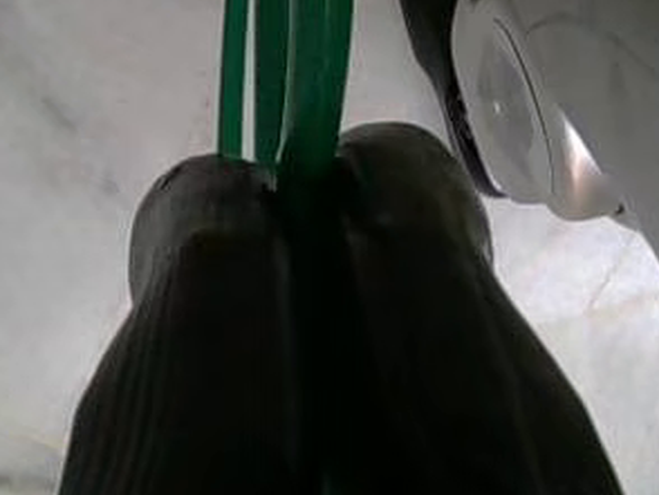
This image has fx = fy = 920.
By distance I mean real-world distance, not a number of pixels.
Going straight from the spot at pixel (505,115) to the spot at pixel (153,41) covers 302 mm.
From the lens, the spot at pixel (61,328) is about 694 mm away.
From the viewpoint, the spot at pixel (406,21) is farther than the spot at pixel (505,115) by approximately 199 mm.
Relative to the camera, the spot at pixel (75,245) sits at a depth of 669 mm.
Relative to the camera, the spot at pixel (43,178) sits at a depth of 652 mm.
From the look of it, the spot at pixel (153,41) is 611 mm from the camera.
